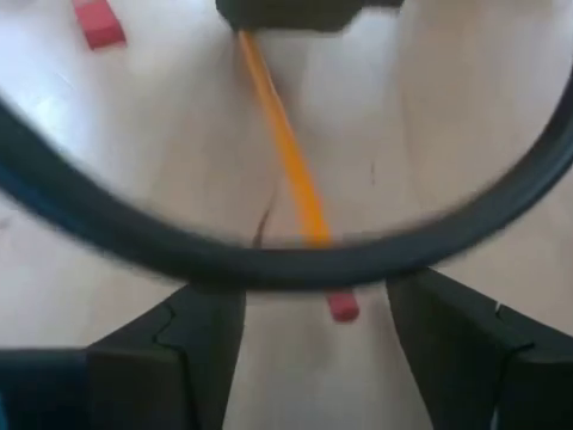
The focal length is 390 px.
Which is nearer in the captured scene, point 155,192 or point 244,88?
point 155,192

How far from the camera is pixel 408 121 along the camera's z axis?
164mm

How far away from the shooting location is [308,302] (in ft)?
0.375

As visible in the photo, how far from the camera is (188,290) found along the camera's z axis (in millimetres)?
80

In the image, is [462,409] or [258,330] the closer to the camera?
[462,409]

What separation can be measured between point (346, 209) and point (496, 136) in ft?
0.242

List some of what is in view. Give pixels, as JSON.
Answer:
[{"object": "black cable", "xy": [262, 257]}]

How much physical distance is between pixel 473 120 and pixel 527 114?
0.024 m

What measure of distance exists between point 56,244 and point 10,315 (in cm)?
2.6

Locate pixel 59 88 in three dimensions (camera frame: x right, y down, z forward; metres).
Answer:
(-0.106, -0.059, 0.180)

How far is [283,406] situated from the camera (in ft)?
0.317

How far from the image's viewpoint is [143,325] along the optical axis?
65 mm

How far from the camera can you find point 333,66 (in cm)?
18.9

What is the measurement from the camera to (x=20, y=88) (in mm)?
181

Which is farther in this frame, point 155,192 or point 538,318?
point 155,192

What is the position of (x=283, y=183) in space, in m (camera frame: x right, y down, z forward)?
(-0.001, -0.012, 0.144)

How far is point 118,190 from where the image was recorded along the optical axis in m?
0.143
